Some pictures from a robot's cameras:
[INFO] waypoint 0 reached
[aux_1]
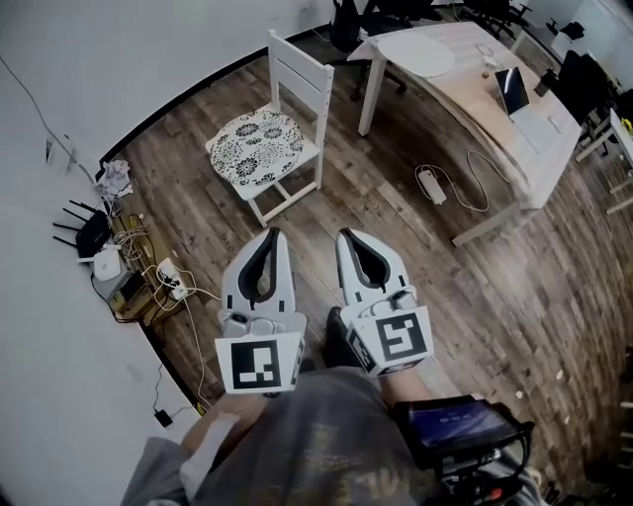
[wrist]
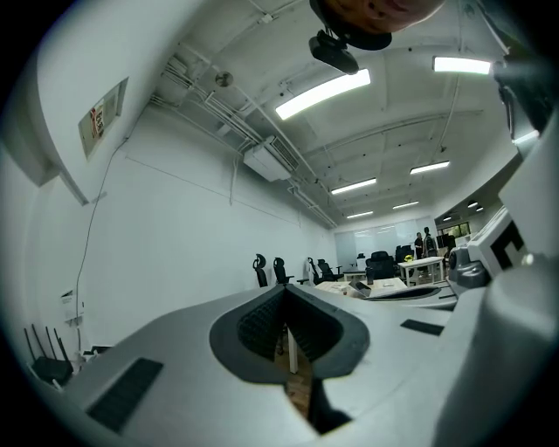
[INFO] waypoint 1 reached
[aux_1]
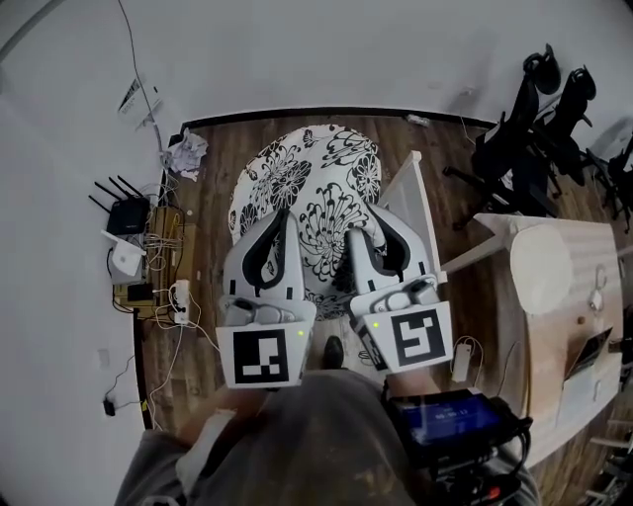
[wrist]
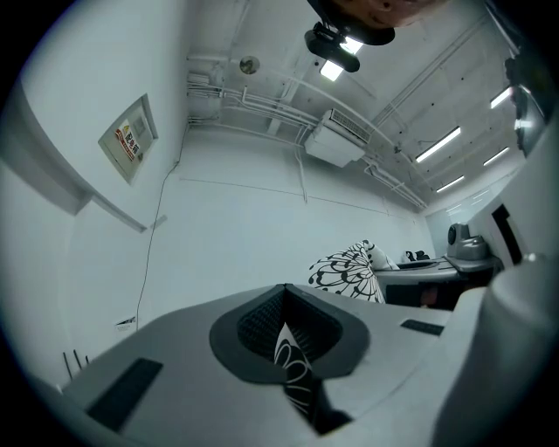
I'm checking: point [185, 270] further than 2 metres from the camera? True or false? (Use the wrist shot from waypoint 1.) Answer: false
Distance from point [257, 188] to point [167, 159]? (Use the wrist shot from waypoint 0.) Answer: Best guess: 1.62 metres.
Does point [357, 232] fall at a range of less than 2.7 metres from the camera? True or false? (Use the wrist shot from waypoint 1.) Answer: true
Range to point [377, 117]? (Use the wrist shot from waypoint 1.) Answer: 1.59 metres.
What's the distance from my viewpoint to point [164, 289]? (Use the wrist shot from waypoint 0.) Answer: Looks like 1.03 metres.
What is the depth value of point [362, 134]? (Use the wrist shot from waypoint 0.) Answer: 1.99 metres.
